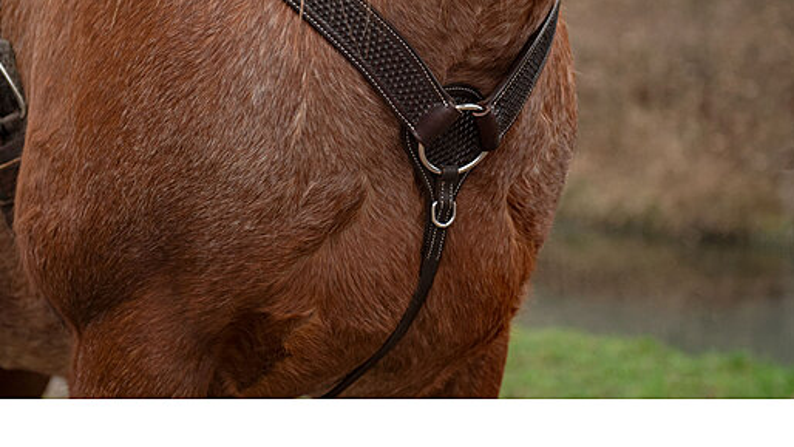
[request] Do you know how wide the metal ring seen at 439,169 is?
Options: 0.09 m | 0.03 m | 0.05 m
[reply] 0.05 m
[request] For this image, determine the depth of the metal ring seen at 439,169.
Options: 0.68 m | 1.44 m | 3.04 m
[reply] 1.44 m
